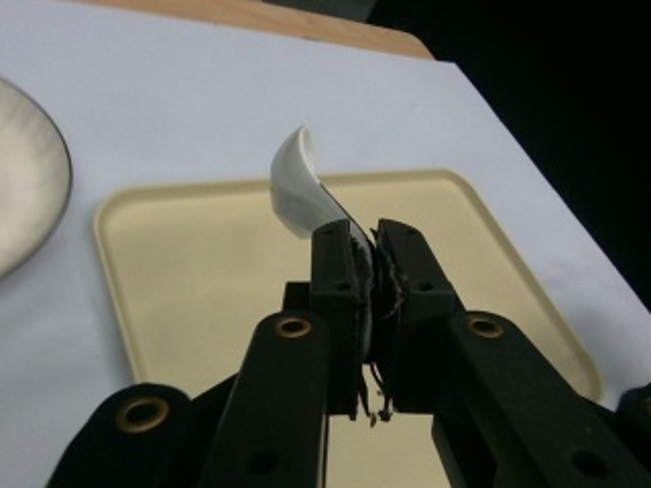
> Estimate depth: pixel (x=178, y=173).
About 327 millimetres.
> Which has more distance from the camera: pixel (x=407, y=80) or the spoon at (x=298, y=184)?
That would be pixel (x=407, y=80).
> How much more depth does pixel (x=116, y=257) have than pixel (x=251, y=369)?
Estimated 206 millimetres.
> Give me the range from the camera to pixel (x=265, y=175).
Around 368 millimetres.
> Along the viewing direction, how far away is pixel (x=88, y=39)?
It's 363 millimetres away.
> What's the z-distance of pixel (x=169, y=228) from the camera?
Roughly 295 millimetres.
